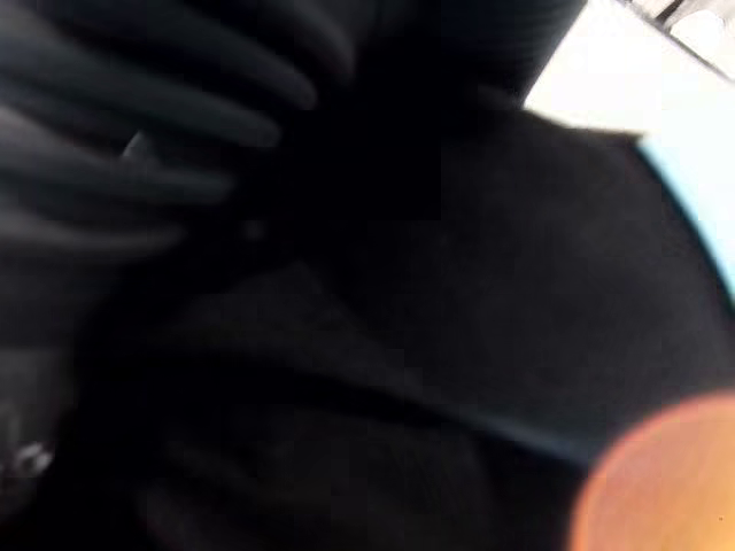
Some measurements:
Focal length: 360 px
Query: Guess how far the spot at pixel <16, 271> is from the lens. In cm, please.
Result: 11cm
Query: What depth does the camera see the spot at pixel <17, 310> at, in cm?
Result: 11cm
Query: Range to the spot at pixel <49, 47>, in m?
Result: 0.09m
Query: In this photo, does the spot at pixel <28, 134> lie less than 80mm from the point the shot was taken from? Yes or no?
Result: No
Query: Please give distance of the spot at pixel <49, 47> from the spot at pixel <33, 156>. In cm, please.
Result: 3cm
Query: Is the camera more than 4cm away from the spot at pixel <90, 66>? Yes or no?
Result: Yes
